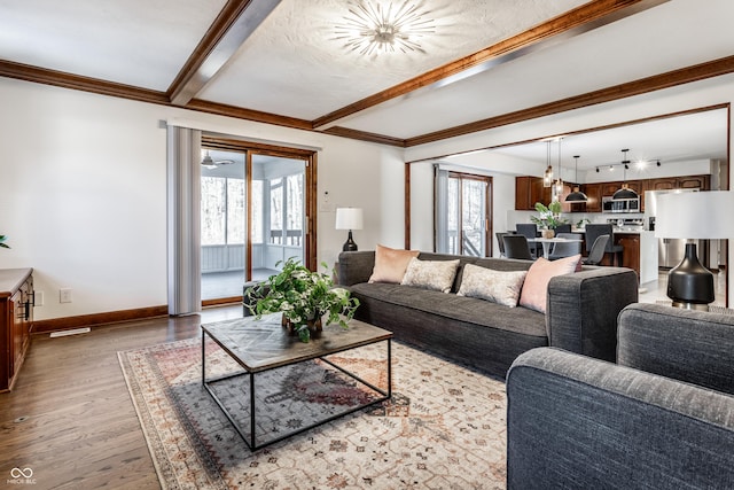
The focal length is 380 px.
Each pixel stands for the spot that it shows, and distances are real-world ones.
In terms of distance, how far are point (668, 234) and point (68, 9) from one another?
13.1 ft

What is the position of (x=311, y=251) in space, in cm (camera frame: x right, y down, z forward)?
(-79, 10, 542)

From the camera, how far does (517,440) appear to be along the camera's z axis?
107 cm

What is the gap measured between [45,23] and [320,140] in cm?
314

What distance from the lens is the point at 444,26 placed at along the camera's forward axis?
2.76m

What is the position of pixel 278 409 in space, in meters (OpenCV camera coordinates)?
(-0.49, 0.91, 2.12)

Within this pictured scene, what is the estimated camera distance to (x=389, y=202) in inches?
247

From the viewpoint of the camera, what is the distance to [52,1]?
2473 millimetres

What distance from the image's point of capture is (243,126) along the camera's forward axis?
4.71 meters

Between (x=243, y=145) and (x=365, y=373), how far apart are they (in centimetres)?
350

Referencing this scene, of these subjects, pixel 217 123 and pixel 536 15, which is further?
pixel 217 123

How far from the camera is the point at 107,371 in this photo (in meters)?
2.67

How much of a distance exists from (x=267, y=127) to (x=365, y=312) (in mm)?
2809

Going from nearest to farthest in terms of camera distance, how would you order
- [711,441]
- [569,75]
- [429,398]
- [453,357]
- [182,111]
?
[711,441] < [429,398] < [453,357] < [569,75] < [182,111]

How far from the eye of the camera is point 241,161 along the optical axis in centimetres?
551

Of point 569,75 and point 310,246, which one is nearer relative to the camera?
point 569,75

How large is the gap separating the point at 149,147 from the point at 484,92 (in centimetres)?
364

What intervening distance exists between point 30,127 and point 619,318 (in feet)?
15.5

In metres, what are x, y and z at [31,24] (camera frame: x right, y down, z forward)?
(-2.41, -1.58, 2.75)

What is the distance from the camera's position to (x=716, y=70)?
3311 mm

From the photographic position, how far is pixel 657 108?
3.69 m

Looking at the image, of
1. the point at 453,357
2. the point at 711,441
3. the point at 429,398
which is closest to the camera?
the point at 711,441

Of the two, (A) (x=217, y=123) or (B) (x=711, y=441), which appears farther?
(A) (x=217, y=123)
